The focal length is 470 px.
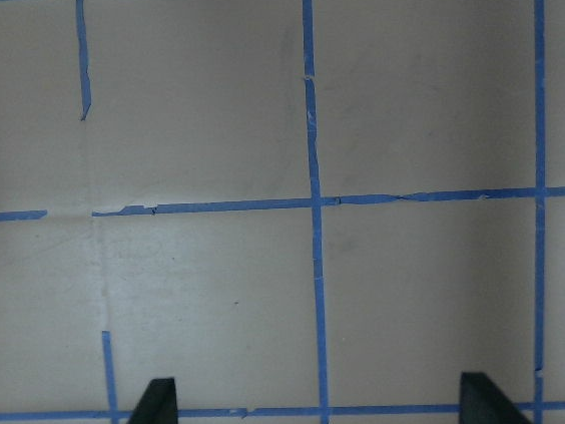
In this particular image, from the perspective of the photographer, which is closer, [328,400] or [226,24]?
[226,24]

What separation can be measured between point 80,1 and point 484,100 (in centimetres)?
44.3

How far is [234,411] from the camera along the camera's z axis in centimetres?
53.7

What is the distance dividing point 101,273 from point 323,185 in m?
0.269

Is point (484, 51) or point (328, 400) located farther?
point (328, 400)

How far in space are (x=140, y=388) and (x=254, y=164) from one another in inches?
11.50

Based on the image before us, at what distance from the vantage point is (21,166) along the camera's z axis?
521mm

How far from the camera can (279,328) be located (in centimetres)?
52.5

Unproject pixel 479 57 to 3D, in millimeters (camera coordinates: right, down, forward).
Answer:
(205, -161, 488)

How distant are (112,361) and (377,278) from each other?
0.319m

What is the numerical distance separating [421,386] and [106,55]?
504mm

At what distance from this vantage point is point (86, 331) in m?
0.536

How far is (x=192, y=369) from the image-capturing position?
1.754 feet

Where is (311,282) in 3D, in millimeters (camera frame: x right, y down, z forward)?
(32, 78, 518)

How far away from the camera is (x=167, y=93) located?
0.506m

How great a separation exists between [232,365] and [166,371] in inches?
3.05

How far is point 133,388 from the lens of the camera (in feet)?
1.773

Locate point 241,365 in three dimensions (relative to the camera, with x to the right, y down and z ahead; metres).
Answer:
(-0.046, 0.176, 0.531)

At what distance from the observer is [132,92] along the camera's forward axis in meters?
0.507

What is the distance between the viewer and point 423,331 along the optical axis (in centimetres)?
51.8
